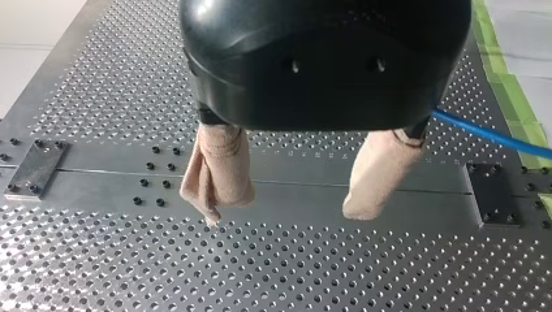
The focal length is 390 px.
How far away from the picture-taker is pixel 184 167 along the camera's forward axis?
563 millimetres

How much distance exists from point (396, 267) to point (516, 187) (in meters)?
0.218

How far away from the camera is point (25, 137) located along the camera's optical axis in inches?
23.48

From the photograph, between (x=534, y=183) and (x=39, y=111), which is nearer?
(x=534, y=183)

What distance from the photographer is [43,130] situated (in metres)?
0.605

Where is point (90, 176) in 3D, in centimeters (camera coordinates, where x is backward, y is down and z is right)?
(-55.2, 1.1, -26.4)

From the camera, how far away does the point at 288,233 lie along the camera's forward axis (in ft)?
1.631

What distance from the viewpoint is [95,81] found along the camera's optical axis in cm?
68.0

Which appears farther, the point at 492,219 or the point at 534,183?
the point at 534,183

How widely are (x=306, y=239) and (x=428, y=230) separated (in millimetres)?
156

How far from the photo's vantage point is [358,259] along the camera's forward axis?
1.562ft

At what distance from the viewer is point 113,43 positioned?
74.7 centimetres

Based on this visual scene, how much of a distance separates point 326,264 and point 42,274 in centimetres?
33.2

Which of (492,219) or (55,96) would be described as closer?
(492,219)

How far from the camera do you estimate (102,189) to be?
538 mm

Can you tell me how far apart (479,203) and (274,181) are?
0.273m

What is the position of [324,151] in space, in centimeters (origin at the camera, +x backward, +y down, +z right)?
(-58.3, -2.5, 6.5)
